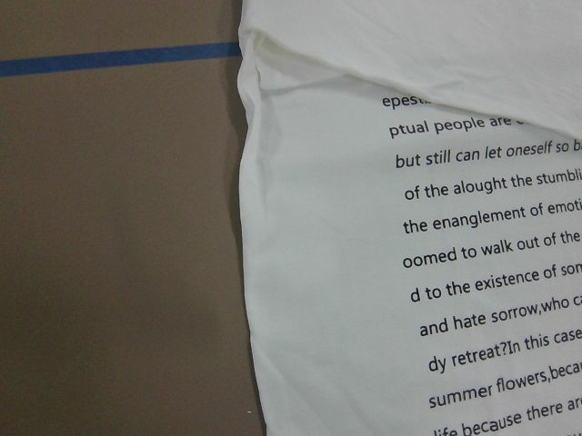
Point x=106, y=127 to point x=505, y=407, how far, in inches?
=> about 12.2 in
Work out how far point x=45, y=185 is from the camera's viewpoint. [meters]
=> about 0.242 m
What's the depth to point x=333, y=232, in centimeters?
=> about 27.2 cm
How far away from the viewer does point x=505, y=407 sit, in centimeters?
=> about 28.0 cm
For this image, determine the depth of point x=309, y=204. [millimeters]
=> about 271 mm
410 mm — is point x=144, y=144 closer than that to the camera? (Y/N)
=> Y
